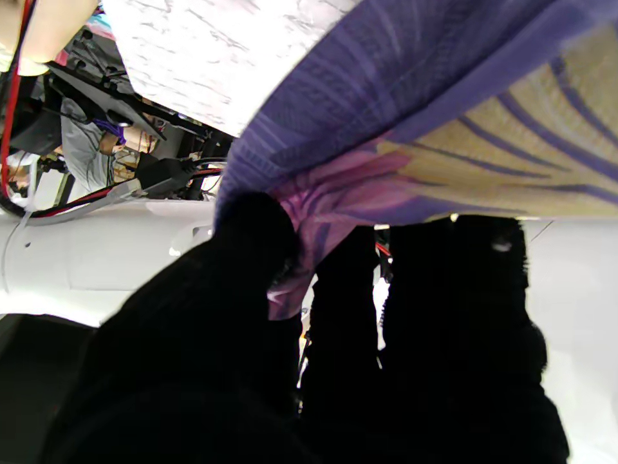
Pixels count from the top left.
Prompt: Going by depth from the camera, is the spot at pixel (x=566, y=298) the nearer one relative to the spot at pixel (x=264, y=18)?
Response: No

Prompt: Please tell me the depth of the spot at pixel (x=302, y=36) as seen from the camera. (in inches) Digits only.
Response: 14.6

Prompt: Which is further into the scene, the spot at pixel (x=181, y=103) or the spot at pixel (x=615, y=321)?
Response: spot at pixel (x=181, y=103)

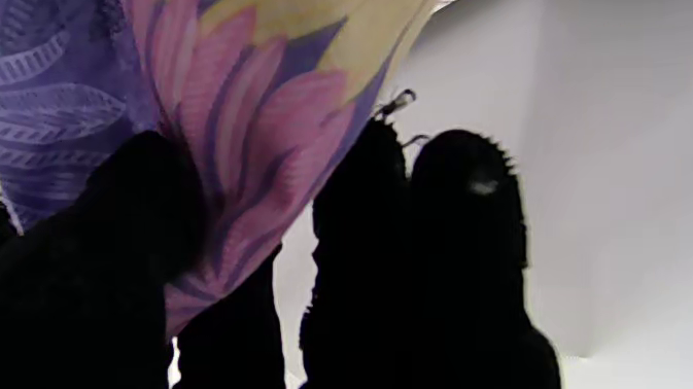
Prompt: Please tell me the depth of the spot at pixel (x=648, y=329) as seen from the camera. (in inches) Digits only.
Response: 19.2

